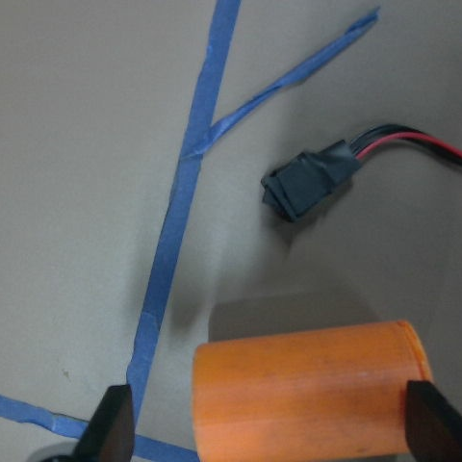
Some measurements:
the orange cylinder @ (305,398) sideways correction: right 0.5 in
